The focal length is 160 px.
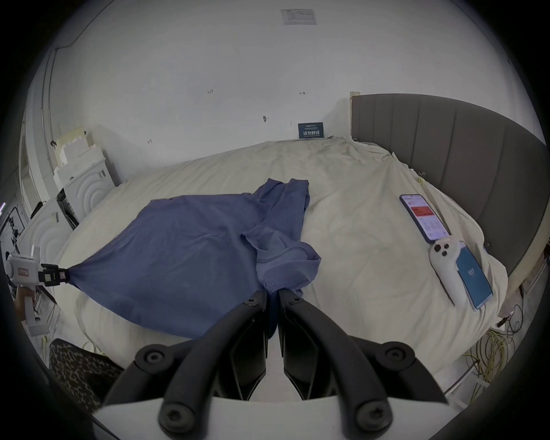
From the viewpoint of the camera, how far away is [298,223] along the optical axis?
31.0 centimetres

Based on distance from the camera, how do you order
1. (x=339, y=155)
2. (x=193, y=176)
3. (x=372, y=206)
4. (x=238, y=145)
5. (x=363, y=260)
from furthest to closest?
(x=238, y=145)
(x=193, y=176)
(x=339, y=155)
(x=372, y=206)
(x=363, y=260)

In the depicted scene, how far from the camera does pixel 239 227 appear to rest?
314 millimetres

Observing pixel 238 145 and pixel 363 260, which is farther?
pixel 238 145

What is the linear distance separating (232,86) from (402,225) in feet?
3.880

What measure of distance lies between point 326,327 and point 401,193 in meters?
0.451

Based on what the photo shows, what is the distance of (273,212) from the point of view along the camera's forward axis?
333 mm

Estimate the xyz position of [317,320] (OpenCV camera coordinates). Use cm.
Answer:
(2.0, 4.7, 6.5)

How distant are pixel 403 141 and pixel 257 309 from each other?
26.96 inches

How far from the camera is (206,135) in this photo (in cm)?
101.3

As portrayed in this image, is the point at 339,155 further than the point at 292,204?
Yes

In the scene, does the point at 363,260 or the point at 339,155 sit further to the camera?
the point at 339,155

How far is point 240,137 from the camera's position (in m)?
1.040

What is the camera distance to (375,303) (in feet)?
0.606

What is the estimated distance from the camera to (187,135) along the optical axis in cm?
100.3

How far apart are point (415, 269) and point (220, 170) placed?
735 millimetres

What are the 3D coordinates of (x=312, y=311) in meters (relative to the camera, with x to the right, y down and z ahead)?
(0.019, 0.047, 0.074)

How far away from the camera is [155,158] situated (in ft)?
3.572

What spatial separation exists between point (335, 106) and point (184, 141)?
1138 mm

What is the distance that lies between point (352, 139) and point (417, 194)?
24.91 inches

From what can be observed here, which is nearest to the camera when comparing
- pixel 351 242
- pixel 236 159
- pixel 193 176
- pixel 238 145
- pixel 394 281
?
pixel 394 281

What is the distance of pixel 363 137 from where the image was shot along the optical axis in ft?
2.437

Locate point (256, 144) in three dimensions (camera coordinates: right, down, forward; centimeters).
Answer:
(-13.1, -52.3, 103.8)
